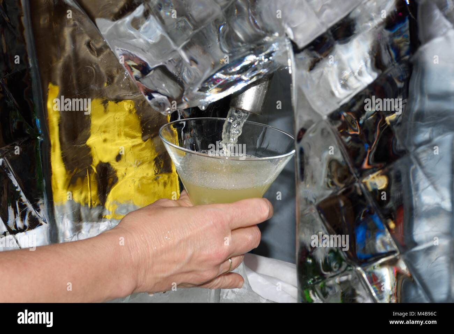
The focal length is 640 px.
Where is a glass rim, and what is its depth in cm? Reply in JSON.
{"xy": [216, 157], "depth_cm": 50.7}
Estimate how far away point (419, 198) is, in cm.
46.0
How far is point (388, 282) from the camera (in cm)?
47.7
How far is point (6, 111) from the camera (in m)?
0.573
